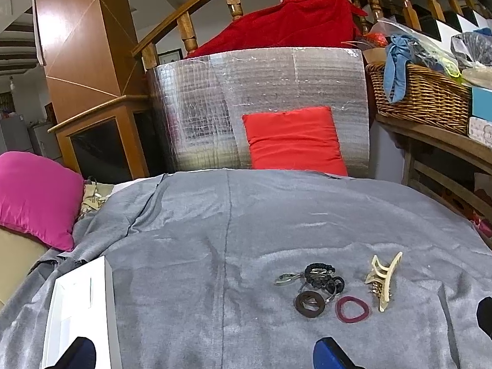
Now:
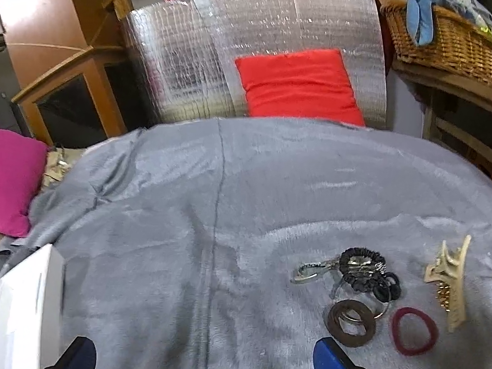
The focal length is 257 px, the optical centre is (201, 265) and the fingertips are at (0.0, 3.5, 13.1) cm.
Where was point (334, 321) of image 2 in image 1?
[299, 303]
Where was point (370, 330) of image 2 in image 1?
[321, 308]
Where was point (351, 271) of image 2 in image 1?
[311, 276]
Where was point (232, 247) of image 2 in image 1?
[237, 265]
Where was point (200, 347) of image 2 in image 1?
[218, 318]
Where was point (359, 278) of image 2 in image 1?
[316, 280]
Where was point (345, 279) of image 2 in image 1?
[307, 281]
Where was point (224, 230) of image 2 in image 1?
[231, 254]
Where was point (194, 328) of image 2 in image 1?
[214, 307]
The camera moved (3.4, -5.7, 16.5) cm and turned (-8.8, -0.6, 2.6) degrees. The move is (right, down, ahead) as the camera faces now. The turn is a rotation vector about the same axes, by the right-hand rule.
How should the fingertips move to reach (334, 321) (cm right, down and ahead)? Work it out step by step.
In image 1: (299, 303)
Lens distortion: large, but it has little effect on this depth
Corrected for the turn = (299, 303) rotated by (8.8, 0.6, -2.6) degrees = (302, 259)
Shift in y = 259 - 321 = -62 px
Pixels from centre = 259 - 265 = -6 px
Depth = (focal length × move down - pixels from centre × move ahead) / shift = (257 × (-5.7) - (-6) × 16.5) / (-62) = (-1464.9 - (-99)) / (-62) = -1365.9 / (-62) = 22.0 cm
Right of the camera ≈ 12.9 cm
Down from the camera ≈ 5.4 cm
From the fingertips = (right, down, depth) - fingertips = (12.9, 5.4, 22.0) - (0.0, 3.5, 13.1) = (12.9, 1.9, 8.9) cm
Between the fingers? no
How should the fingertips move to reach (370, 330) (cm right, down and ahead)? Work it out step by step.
In image 1: (321, 308)
Lens distortion: too large to triangulate
Estimated depth ≈ 18.9 cm
Right of the camera ≈ 15.2 cm
Down from the camera ≈ 5.8 cm
From the fingertips = (right, down, depth) - fingertips = (15.2, 5.8, 18.9) - (0.0, 3.5, 13.1) = (15.2, 2.3, 5.8) cm
Between the fingers? no
